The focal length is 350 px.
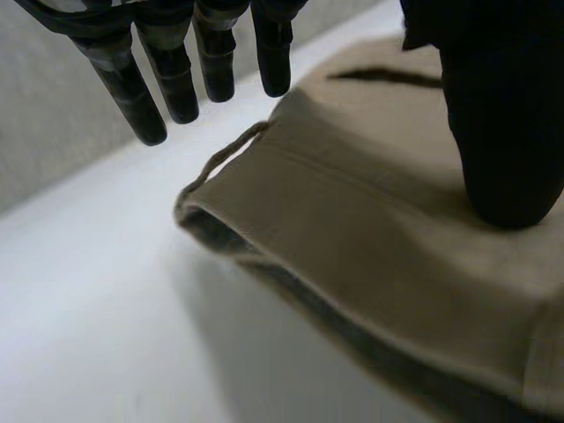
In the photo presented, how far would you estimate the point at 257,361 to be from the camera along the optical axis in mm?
269

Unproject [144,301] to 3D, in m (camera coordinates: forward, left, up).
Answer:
(0.332, 0.133, -0.084)

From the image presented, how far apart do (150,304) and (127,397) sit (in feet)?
0.28

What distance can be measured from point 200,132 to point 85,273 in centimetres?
26.7

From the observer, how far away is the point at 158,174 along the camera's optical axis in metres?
0.48

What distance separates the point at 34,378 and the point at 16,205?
345 mm

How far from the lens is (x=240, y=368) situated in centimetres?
26.8

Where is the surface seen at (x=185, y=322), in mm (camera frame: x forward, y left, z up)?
(306, 86, -96)

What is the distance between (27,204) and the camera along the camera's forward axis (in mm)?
521

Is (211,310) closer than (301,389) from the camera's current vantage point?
No

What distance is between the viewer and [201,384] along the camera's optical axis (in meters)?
0.27

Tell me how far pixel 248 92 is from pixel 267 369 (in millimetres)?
478

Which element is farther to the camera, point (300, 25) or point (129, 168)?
point (300, 25)

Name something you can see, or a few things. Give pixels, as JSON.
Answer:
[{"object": "shorts", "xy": [371, 238]}]

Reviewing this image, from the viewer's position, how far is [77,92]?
53.3 centimetres

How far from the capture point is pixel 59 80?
516 millimetres

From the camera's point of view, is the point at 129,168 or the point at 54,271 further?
the point at 129,168

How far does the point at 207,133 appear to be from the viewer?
532 millimetres
